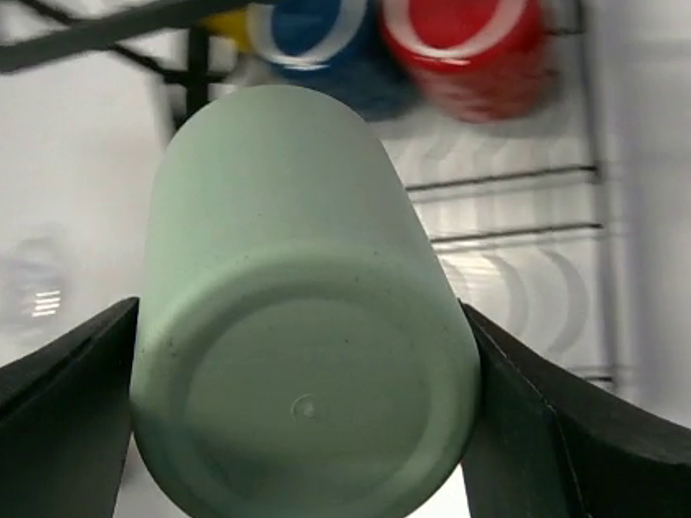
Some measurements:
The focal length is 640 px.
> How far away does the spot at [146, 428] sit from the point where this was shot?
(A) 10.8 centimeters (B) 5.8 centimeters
A
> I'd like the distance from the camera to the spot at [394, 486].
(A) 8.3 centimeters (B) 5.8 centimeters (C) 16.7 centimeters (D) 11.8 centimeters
D
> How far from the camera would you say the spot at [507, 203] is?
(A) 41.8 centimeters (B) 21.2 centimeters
A
